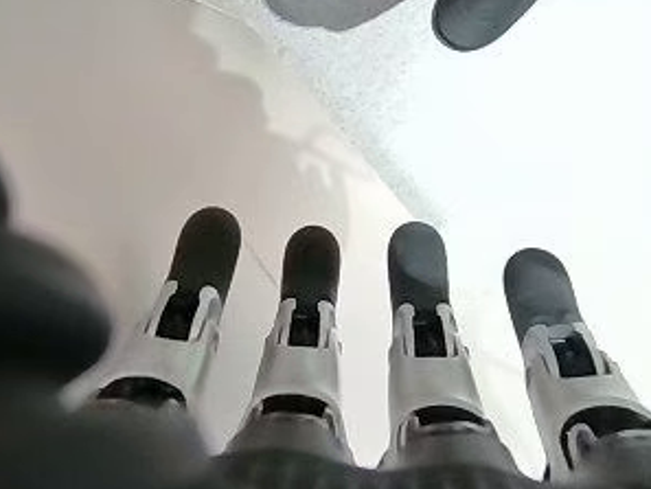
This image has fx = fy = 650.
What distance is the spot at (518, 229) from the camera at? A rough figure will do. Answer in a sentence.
The spot at (518, 229) has a depth from the camera of 56 centimetres.
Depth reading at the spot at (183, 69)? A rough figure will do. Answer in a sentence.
The camera is separated from the spot at (183, 69) by 28 centimetres.
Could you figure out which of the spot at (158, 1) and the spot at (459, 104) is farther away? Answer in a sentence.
Checking the spot at (158, 1) against the spot at (459, 104), the farther from the camera turns out to be the spot at (459, 104).
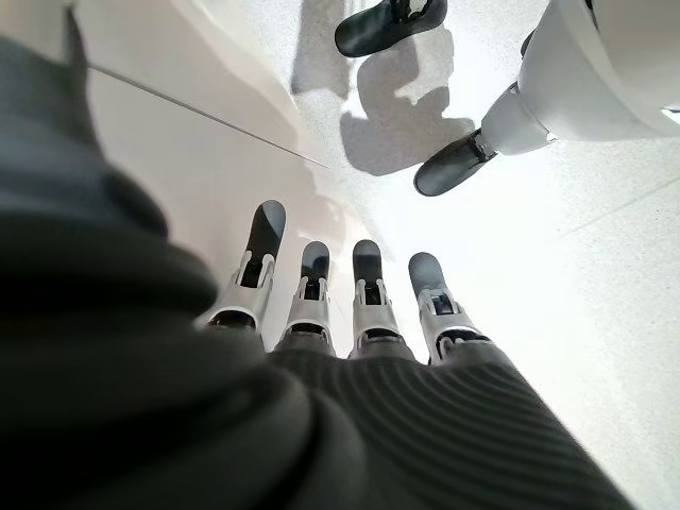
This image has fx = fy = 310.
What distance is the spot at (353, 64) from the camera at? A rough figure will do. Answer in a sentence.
The spot at (353, 64) has a depth from the camera of 53 centimetres.
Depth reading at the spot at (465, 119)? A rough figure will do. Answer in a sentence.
The camera is separated from the spot at (465, 119) by 51 centimetres.
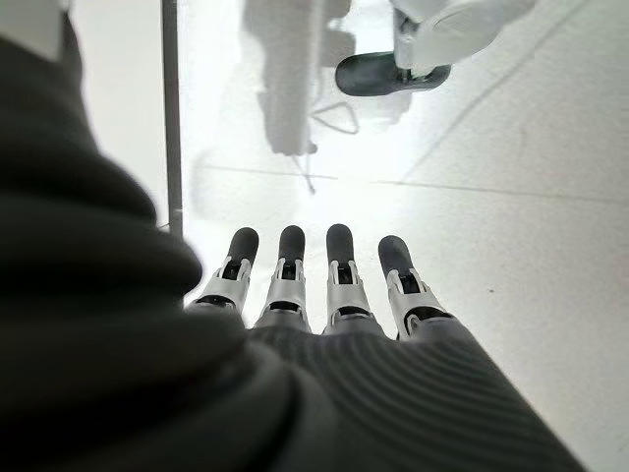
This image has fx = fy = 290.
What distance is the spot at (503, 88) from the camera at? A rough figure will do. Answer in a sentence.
The spot at (503, 88) has a depth from the camera of 46 centimetres.
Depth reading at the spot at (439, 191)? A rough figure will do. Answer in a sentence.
The camera is separated from the spot at (439, 191) by 52 centimetres.
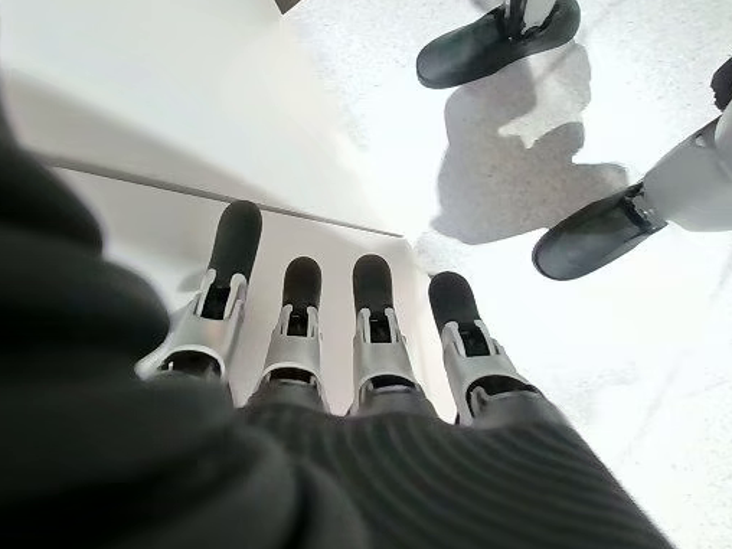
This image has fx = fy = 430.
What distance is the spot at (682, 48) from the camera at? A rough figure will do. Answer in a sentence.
The spot at (682, 48) has a depth from the camera of 50 centimetres.
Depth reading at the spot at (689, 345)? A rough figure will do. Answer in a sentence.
The camera is separated from the spot at (689, 345) by 50 centimetres.
